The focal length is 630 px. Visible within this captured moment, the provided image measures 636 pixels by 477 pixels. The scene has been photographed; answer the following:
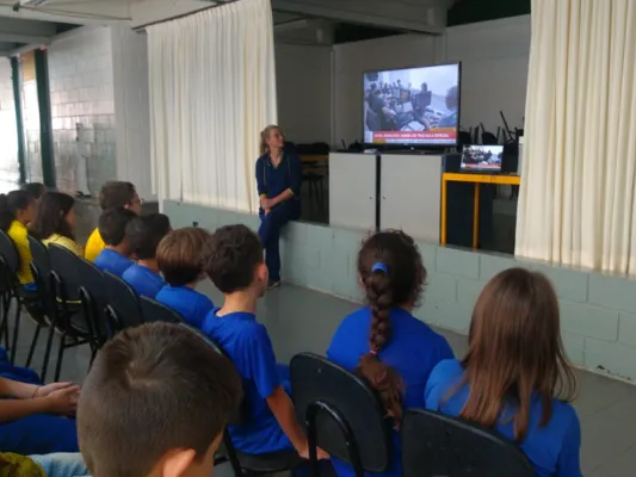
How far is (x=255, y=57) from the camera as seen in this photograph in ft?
17.8

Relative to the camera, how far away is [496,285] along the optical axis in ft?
4.31

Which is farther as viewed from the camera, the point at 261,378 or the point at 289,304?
the point at 289,304

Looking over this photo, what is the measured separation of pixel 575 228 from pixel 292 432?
220 cm

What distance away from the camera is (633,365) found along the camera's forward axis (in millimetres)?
3024

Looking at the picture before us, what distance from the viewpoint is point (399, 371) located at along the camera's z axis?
158cm

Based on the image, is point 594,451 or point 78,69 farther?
point 78,69

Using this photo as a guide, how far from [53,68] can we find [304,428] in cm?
962

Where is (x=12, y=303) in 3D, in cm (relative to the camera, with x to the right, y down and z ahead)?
(-230, 49, 495)

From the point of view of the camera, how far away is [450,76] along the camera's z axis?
483 centimetres

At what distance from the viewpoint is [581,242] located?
329 centimetres

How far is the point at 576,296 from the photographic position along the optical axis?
3.26 metres

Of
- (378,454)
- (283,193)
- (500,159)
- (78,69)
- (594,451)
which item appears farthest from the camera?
(78,69)

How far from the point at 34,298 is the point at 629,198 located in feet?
10.3

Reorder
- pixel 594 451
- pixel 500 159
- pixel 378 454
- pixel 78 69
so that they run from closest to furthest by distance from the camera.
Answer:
pixel 378 454, pixel 594 451, pixel 500 159, pixel 78 69

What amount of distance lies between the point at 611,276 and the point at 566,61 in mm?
1173

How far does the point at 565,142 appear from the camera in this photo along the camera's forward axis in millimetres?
3346

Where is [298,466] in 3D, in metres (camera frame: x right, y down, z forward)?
(-0.05, 0.67, 1.85)

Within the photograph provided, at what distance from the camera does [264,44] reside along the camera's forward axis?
5320mm

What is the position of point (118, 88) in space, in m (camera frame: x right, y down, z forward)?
(-2.45, -1.84, 7.97)

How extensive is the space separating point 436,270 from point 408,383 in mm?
2512

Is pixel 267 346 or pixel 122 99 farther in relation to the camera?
pixel 122 99

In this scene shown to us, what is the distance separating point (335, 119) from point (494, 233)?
15.2ft
